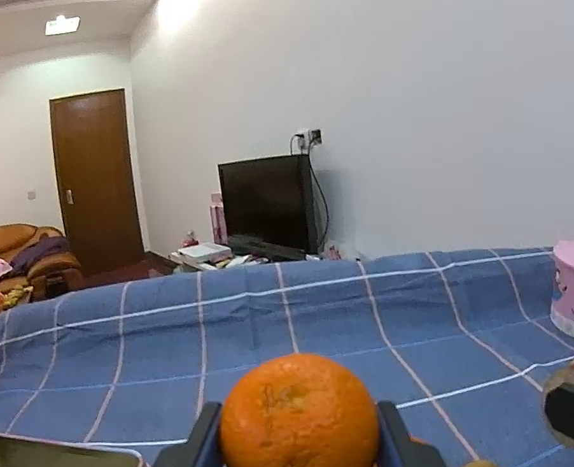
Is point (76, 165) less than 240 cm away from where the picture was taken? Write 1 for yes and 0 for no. 0
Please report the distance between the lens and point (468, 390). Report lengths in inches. Around 10.3 in.
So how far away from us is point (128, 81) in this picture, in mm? Around 4042 mm.
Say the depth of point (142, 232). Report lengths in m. Around 4.323 m.
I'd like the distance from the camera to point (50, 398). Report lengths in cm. Around 29.5 cm.
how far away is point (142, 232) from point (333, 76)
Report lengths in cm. Around 337.2 cm.
